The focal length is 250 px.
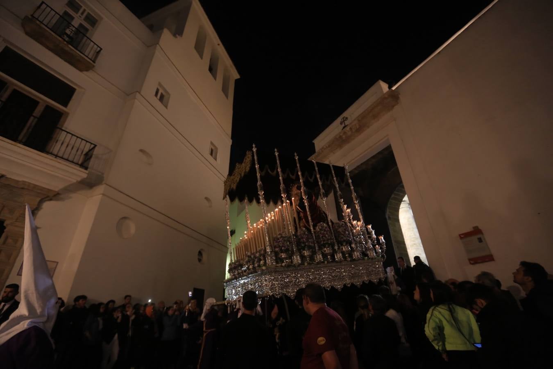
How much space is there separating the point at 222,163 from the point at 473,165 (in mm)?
8625

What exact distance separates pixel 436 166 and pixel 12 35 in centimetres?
953

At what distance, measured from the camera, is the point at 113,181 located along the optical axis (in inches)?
228

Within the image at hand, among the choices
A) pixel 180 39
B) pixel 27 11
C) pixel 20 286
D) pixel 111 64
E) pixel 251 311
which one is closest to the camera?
pixel 251 311

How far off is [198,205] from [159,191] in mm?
1769

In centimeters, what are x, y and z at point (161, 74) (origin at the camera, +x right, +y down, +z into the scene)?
(-381, -363, 815)

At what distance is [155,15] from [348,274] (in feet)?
44.3

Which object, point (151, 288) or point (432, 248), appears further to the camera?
point (151, 288)

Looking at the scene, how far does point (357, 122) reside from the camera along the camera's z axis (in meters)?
7.36

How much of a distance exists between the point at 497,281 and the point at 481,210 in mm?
1891

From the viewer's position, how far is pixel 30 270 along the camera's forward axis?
55.6 inches

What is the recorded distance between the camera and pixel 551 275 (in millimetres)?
2426

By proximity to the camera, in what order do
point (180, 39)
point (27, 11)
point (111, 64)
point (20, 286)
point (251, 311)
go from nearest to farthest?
point (251, 311) < point (20, 286) < point (27, 11) < point (111, 64) < point (180, 39)

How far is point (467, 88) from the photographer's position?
16.7 ft

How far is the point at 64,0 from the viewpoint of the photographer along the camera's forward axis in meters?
6.70

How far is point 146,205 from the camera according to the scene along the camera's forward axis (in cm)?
655

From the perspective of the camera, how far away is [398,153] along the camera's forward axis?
6238 mm

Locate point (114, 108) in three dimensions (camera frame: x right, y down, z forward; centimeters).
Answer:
(-446, -209, 678)

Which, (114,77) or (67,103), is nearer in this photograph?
(67,103)

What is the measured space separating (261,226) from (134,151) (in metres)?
4.32

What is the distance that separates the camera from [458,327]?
2.02 m

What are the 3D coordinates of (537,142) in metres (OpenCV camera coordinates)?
(4.21, -0.68, 3.98)

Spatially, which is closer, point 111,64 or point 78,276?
point 78,276
